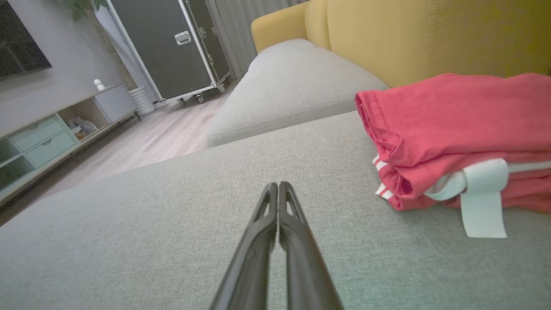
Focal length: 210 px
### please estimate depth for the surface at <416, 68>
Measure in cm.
48.9 cm

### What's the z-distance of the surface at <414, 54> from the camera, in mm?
480 mm

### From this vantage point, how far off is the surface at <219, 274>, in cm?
17.3 cm

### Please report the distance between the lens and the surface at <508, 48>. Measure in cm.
40.5 cm

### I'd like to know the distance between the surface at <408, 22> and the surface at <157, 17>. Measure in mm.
2509 mm

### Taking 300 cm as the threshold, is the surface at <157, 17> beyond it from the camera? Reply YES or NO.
NO

